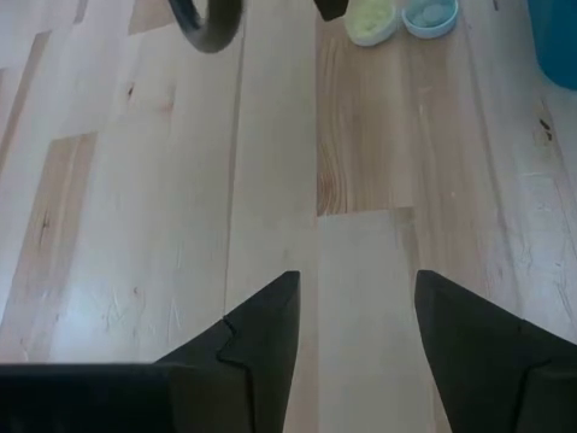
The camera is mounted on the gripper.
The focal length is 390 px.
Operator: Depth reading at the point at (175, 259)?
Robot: About 0.199 metres.
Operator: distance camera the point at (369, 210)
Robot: About 0.173 metres.
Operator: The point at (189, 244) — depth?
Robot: About 0.199 metres.
